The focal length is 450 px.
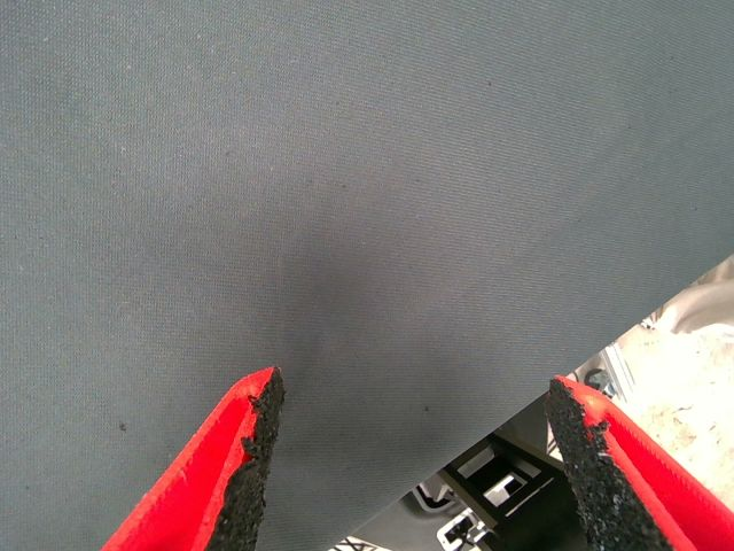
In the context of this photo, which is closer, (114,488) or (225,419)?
(225,419)

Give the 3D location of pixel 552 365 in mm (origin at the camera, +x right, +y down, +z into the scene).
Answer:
(76, 36, 189)

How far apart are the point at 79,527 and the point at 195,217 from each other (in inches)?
4.17

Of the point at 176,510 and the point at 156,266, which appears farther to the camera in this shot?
the point at 156,266

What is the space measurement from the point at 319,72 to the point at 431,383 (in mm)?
118

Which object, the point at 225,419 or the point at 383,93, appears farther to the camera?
the point at 383,93

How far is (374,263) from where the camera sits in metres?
0.160

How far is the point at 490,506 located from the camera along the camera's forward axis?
51.5 cm

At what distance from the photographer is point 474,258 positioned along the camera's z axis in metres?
0.172

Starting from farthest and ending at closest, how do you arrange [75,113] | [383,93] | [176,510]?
[383,93], [75,113], [176,510]

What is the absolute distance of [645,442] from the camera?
7.3cm

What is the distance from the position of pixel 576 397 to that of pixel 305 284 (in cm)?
9.4

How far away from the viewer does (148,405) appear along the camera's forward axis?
0.468 feet

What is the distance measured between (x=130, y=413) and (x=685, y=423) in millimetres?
1658

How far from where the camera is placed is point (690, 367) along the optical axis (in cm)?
134.6

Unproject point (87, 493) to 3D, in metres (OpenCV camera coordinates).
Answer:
(-0.092, 0.068, 0.141)

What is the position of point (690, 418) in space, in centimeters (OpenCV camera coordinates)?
(98.4, 43.0, 137.1)

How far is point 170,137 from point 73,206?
0.034m

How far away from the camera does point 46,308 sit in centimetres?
13.1

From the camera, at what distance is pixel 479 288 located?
174 millimetres

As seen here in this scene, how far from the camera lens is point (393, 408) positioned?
0.169 m

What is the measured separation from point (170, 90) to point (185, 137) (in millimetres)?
14

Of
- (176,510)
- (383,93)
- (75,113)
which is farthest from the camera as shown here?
(383,93)
